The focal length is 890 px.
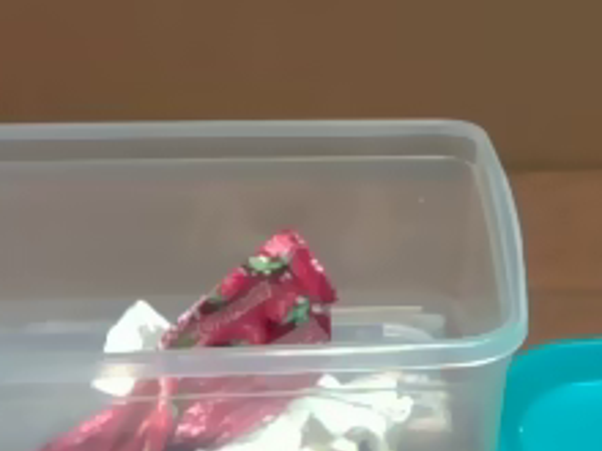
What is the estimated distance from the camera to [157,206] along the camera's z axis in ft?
1.40

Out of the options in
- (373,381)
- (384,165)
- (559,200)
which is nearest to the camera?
(373,381)

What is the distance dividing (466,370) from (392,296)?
7.60 inches

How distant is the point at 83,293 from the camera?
1.480ft

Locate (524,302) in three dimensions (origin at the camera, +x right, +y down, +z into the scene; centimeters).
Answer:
(6.5, 2.2, 25.3)

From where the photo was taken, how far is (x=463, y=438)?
261mm

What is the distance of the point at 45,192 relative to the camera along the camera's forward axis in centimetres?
42.9

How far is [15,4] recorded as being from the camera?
626 mm

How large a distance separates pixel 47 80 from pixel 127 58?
5.8 centimetres

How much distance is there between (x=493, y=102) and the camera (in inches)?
23.43

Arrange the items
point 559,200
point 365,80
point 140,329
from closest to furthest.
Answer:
point 140,329
point 559,200
point 365,80

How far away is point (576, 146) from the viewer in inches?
23.58

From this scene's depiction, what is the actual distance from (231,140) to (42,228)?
98 millimetres

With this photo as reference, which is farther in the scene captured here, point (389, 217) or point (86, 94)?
point (86, 94)

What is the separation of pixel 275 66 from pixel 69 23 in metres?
0.13

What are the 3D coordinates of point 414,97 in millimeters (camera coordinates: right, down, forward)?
(78, -86, 603)

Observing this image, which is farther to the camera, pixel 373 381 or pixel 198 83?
pixel 198 83

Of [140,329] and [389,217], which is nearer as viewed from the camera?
[140,329]

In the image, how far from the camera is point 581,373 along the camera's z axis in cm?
38.6

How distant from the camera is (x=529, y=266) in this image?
1.604 ft

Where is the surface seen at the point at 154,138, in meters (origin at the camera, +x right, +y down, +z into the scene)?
(-0.061, -0.037, 0.414)

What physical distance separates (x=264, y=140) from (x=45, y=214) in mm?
106
